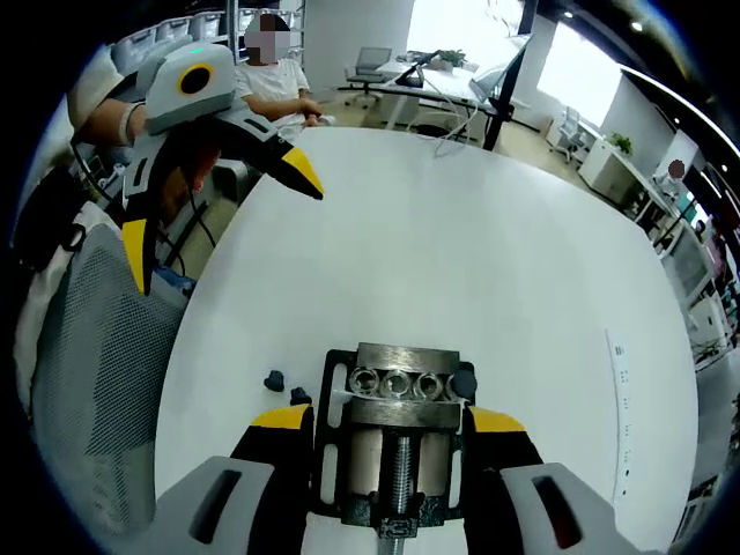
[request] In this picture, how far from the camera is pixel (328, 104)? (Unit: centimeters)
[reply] About 262.0 centimeters.
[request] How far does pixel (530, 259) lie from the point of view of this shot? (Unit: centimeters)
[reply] I'd estimate 30.7 centimeters.
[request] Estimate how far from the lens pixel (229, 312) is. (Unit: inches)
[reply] Roughly 9.0 inches from the viewpoint.
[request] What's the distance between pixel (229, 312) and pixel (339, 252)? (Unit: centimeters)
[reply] About 14.4 centimeters, straight-line.
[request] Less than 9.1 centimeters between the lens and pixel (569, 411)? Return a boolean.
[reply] False
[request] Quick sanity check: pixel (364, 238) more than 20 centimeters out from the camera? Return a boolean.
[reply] True
